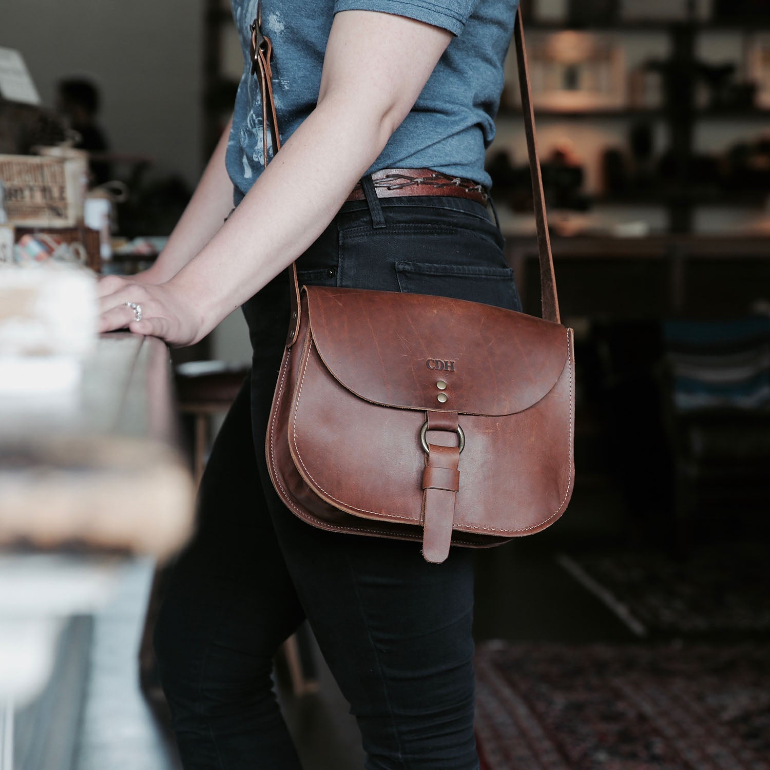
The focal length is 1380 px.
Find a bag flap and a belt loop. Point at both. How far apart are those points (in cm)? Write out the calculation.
Bag flap: at (434, 351), depth ≈ 136.0 cm
Belt loop: at (372, 201), depth ≈ 137.0 cm
Difference across the image ≈ 16.1 cm
Depth difference = 137.0 − 136.0 = 1.0 cm
Straight-line distance = √(difference across the image² + depth difference²) = √(16.1² + 1.0²) = 16.1 cm
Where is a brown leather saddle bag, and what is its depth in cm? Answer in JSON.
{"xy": [428, 409], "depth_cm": 133.0}
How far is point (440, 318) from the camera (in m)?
1.367
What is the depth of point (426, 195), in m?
1.398
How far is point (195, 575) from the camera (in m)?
1.572
